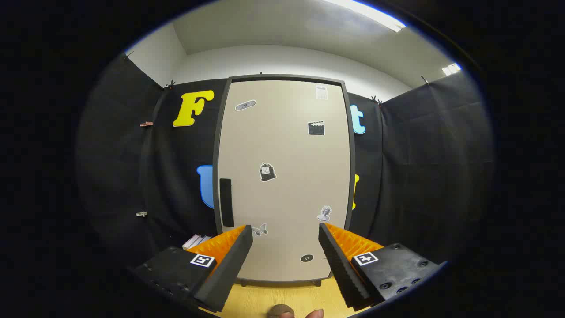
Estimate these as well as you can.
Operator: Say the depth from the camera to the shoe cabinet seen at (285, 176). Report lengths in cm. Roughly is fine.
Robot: 37 cm
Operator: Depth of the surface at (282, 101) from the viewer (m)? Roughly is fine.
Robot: 0.38 m
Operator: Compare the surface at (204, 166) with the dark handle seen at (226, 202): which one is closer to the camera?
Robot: the dark handle seen at (226, 202)
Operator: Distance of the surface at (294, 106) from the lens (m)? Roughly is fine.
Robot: 0.39 m
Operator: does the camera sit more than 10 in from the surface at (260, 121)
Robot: yes
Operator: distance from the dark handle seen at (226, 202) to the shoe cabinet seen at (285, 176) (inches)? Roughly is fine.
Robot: 7 in
